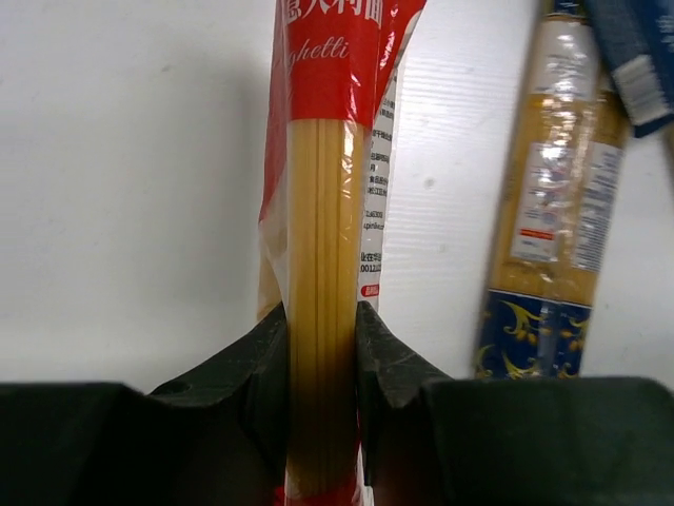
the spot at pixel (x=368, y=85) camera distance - 11 centimetres
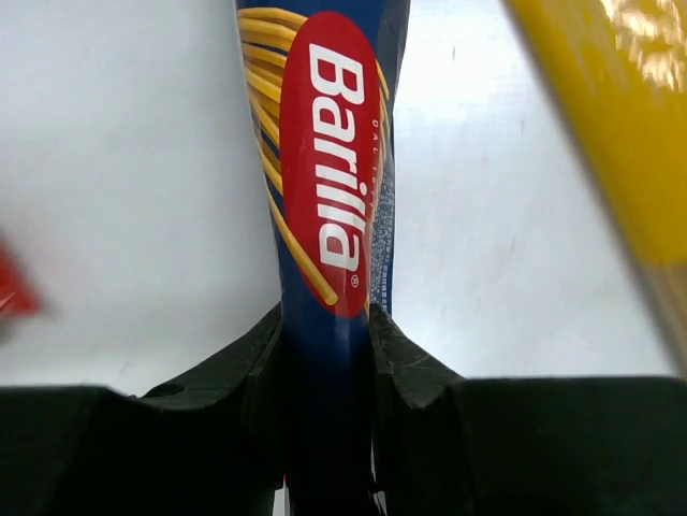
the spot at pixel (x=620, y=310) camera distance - 21 centimetres
